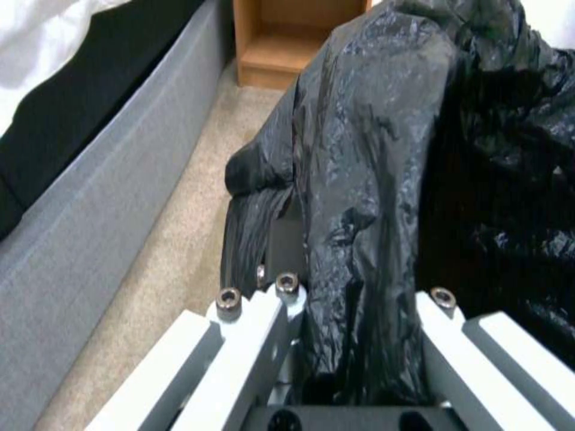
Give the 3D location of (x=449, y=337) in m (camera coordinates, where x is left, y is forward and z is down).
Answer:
(-0.048, 0.086, 0.028)

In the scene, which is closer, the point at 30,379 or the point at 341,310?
the point at 341,310

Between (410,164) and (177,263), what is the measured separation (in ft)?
1.82

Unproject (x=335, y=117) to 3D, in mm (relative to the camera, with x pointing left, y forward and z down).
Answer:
(-19, 115, -28)

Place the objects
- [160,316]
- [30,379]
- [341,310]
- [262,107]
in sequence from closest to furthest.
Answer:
[341,310], [30,379], [160,316], [262,107]

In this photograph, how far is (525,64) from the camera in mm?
149

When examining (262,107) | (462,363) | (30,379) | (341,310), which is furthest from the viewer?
(262,107)

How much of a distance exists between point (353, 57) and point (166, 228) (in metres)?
0.59

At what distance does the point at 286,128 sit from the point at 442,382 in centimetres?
11.3

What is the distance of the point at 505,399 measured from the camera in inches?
2.67

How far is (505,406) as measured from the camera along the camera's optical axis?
0.07m

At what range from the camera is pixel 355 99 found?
11.3cm

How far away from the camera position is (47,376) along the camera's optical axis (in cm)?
41.9

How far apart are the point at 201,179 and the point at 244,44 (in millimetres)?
431

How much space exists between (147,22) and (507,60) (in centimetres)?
63.9

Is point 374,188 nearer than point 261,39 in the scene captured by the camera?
Yes

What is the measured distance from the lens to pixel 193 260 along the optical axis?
1.933 ft

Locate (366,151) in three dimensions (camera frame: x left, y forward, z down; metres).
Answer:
(-0.029, 0.108, -0.017)

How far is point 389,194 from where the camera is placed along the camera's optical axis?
0.329ft

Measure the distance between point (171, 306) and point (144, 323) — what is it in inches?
1.87

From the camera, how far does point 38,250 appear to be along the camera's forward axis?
15.02 inches

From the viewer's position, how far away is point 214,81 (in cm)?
88.8
